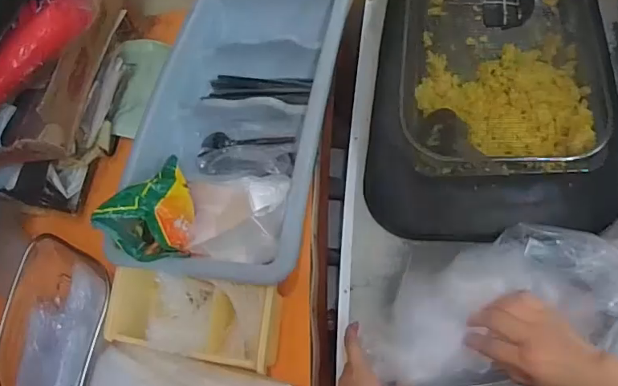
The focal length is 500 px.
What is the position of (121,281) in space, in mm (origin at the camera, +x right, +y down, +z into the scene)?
(-250, 114, 611)

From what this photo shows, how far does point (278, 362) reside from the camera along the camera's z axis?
58.4cm

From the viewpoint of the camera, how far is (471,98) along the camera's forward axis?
60.6 centimetres

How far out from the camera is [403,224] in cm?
60.2

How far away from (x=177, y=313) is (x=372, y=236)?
268 mm

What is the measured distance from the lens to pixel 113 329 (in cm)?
59.7

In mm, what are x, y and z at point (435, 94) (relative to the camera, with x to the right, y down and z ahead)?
(166, -132, 634)

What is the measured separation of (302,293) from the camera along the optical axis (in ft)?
2.026

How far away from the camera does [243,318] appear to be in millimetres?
587

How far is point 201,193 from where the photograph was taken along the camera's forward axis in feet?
2.228

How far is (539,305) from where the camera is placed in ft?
1.198

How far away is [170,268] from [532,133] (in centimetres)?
48.7

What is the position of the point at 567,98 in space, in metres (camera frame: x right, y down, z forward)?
(0.331, -0.123, 0.572)

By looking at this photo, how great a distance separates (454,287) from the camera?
0.407 meters
